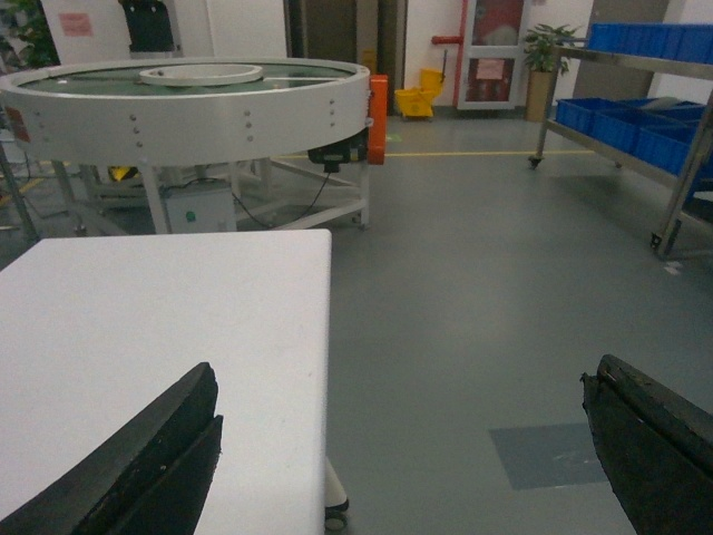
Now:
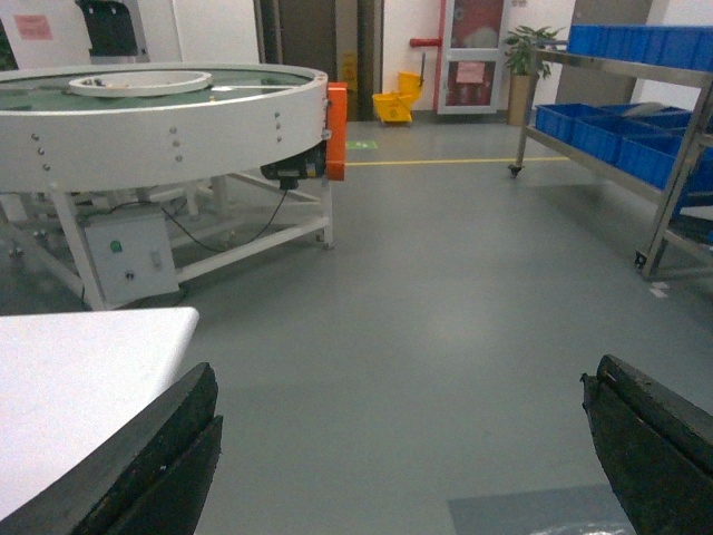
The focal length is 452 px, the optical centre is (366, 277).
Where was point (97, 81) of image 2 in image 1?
[160, 73]
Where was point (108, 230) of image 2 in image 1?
[184, 201]
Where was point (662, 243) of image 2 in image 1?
[676, 224]
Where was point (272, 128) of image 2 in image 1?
[327, 114]
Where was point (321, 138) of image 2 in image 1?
[364, 125]
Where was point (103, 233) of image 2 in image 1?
[180, 204]
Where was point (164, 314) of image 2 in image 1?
[308, 233]
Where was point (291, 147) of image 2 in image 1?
[341, 132]
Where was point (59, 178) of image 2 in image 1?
[149, 154]
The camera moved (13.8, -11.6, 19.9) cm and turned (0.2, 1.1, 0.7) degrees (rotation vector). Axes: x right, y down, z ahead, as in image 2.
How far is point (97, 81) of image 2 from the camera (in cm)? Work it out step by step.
Match in image 1: (160, 73)
Lens distortion: small
With the camera's turn undone = (160, 73) rotated by (-0.2, -1.1, -0.7) degrees = (147, 76)
Disparity in x = 147 - 97 = 50 px
Pixels from centre = 147 - 366 = -219 px
Depth = (focal length · move right - pixels from centre · move ahead) / disparity = (452 · 13.8 - (-219) · 19.9) / 50 = (6237.6 - (-4358.1)) / 50 = 10595.7 / 50 = 211.9 cm
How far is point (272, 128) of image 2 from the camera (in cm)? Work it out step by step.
Match in image 1: (327, 114)
Lens distortion: small
With the camera's turn undone = (327, 114) rotated by (-0.2, -1.1, -0.7) degrees = (316, 116)
Disparity in x = 316 - 272 = 44 px
Pixels from centre = 316 - 366 = -50 px
Depth = (focal length · move right - pixels from centre · move ahead) / disparity = (452 · 13.8 - (-50) · 19.9) / 44 = (6237.6 - (-995)) / 44 = 7232.6 / 44 = 164.4 cm
